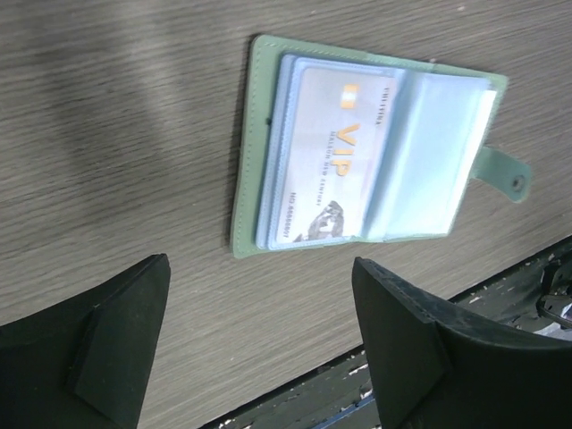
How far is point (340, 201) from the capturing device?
20.6 centimetres

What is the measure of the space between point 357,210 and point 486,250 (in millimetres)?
160

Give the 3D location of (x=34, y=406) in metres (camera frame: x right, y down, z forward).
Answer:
(-0.042, 0.032, 0.061)

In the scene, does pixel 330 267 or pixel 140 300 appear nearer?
pixel 140 300

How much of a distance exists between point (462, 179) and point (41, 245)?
0.230 metres

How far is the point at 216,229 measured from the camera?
190 mm

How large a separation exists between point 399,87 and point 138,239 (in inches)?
5.68

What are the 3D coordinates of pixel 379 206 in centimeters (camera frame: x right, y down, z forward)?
(5.2, -0.4, 22.1)

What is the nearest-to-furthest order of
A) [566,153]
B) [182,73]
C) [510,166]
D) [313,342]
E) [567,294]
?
[182,73]
[510,166]
[313,342]
[566,153]
[567,294]

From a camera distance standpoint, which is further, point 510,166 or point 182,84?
point 510,166

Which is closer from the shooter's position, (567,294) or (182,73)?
(182,73)

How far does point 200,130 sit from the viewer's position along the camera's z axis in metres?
0.164

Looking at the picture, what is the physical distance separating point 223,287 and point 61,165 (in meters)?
0.101

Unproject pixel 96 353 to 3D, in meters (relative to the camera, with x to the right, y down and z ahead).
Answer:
(-0.042, 0.031, 0.083)

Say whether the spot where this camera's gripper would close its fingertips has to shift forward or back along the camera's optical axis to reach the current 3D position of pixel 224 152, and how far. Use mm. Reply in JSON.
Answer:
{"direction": "forward", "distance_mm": 25}

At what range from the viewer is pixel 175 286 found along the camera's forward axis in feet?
0.632

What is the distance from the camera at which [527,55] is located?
0.784 feet

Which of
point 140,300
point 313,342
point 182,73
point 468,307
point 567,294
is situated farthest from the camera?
point 567,294

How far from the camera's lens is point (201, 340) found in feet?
0.709

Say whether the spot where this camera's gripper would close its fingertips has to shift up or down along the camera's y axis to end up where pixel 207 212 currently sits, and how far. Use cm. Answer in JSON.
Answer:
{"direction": "up", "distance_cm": 2.0}

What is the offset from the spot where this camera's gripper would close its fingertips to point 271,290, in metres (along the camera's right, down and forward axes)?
(0.002, 0.026, 0.076)

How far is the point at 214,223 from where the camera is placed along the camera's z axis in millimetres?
187

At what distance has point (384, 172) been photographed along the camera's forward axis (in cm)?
21.2

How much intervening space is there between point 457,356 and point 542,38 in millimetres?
246

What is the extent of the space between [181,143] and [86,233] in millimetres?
56

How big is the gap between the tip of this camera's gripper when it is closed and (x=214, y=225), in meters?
0.048

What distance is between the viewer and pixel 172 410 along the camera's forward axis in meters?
0.229
